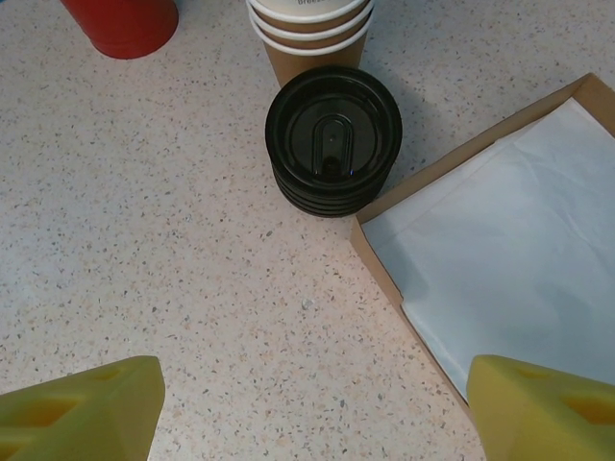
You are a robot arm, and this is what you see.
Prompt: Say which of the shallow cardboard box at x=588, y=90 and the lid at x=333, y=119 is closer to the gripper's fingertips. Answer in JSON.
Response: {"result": "lid"}

